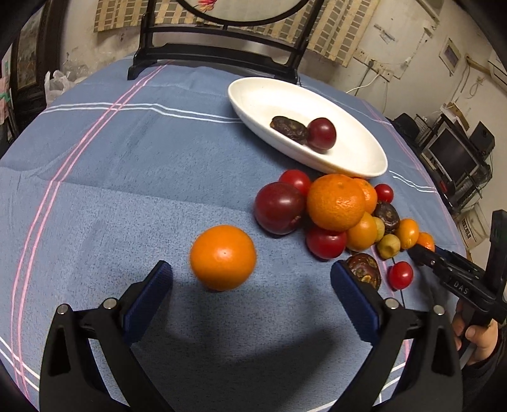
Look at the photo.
Operator: Using a heat-style depth colormap where near is light and far is dark, would the dark wrinkled fruit located at [289, 127] or the orange located at [222, 254] be the darker patch? Answer the dark wrinkled fruit located at [289, 127] or the orange located at [222, 254].
Robot: the dark wrinkled fruit
Operator: Does the orange located at [222, 254] fail to be nearer the lens than the dark wrinkled fruit located at [289, 127]?
Robot: no
